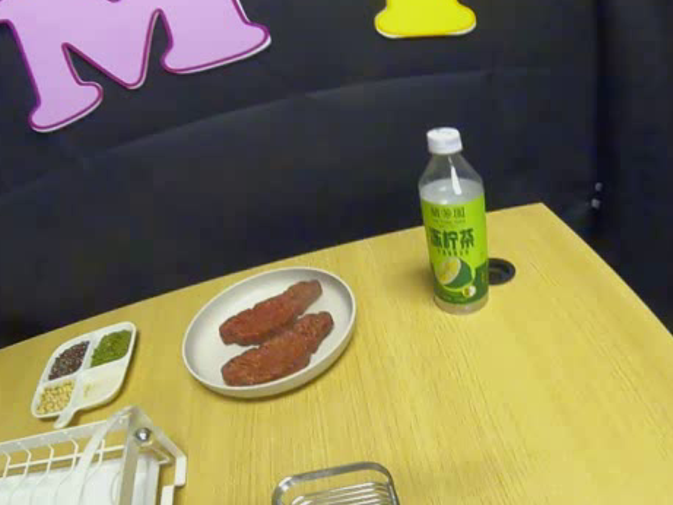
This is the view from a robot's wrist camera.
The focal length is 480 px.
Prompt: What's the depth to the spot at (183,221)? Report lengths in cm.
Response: 70.7 cm

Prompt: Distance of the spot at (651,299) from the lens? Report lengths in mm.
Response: 808 mm

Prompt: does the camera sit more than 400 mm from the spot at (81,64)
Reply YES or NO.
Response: YES

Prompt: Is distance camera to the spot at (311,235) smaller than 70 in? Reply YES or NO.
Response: YES

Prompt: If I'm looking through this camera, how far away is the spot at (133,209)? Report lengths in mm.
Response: 680 mm

